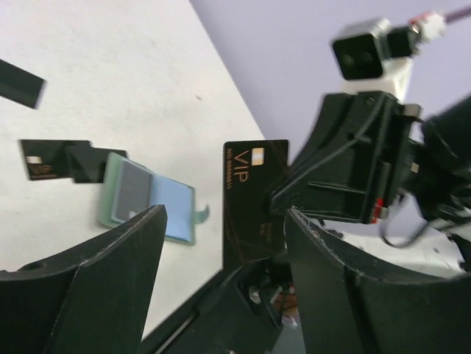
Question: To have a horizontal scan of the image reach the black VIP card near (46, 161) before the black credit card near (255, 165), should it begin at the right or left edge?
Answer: left

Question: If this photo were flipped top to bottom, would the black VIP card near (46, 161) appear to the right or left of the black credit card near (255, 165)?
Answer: left

